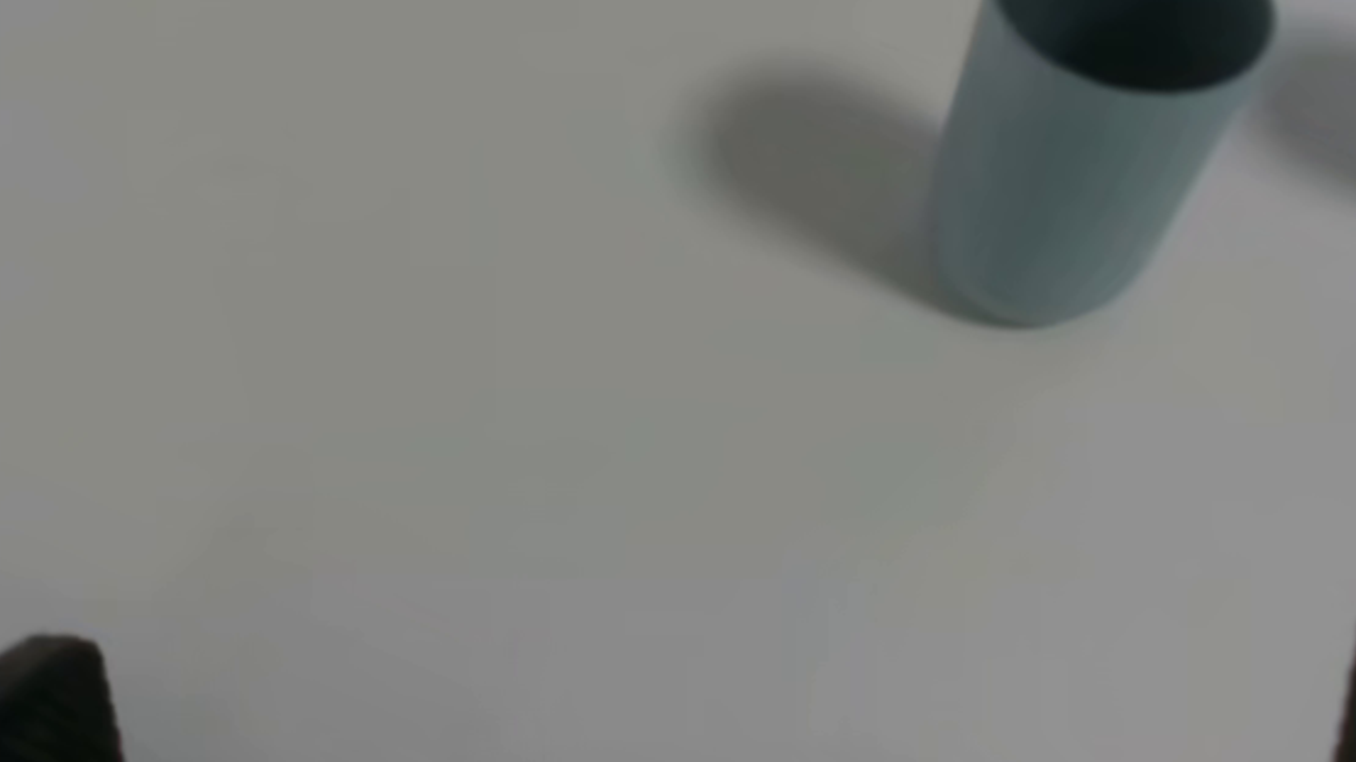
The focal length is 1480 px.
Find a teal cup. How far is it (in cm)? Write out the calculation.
Pixel: (1095, 108)
Edge pixels: (958, 81), (1210, 152)
Size in the image = √((1210 - 958)² + (152 - 81)²) = 262 px
Actual size ≈ 5.8 cm
Distance from the camera = focal length · actual size / size in the image = 1480 · 5.8 / 262 = 32.8 cm
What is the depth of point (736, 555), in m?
0.338
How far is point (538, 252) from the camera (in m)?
0.394
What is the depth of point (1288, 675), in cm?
32.6
